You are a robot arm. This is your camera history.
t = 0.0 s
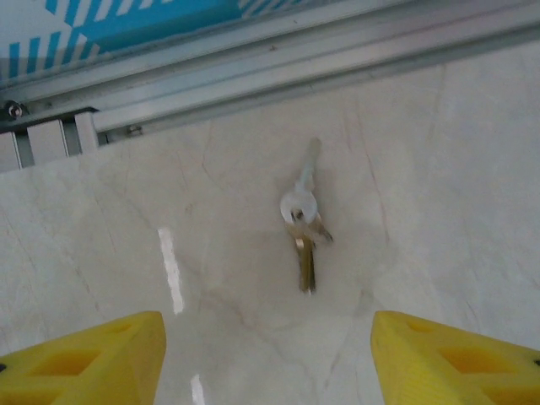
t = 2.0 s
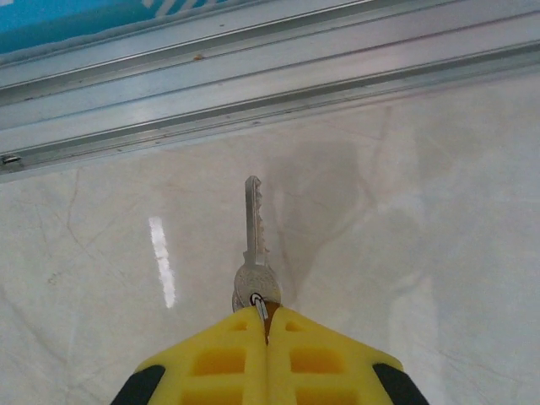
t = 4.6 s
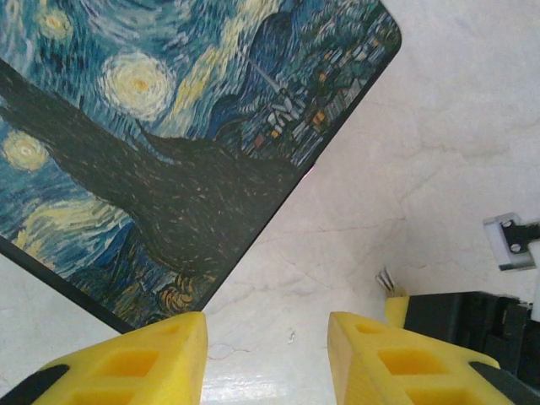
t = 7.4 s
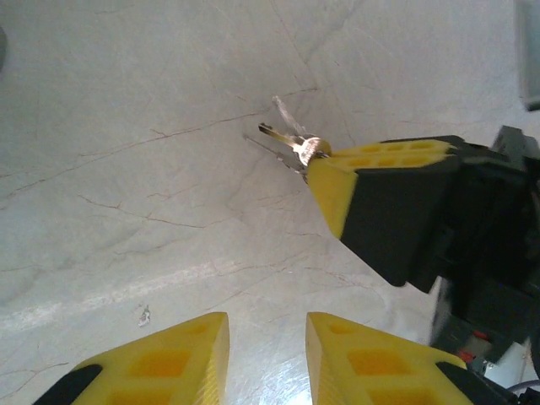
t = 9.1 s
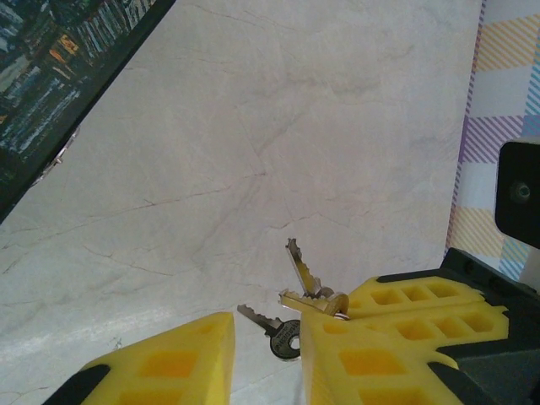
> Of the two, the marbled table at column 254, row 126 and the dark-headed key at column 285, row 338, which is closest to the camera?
dark-headed key
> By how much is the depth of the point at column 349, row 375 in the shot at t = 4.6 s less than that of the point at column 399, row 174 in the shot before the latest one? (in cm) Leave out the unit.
5.6
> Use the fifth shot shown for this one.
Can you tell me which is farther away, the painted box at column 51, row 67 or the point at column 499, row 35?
point at column 499, row 35
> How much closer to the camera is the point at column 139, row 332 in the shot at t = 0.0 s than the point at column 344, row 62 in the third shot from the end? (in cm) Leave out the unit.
12.0
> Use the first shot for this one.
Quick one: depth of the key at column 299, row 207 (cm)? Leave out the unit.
15.0
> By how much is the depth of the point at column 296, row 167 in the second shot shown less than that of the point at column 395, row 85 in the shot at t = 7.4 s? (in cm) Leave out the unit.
13.3
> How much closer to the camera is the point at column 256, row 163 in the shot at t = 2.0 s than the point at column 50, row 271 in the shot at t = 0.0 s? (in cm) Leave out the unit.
5.9
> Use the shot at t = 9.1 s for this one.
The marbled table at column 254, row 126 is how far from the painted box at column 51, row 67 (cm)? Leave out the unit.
17.4
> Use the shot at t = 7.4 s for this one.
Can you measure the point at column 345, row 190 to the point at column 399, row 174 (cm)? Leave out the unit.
2.4
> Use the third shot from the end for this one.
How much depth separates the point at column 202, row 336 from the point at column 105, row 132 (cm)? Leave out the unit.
5.4
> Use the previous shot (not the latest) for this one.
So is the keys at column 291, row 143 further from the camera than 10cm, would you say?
Yes.
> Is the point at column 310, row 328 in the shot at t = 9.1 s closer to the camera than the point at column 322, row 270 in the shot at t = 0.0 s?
Yes.
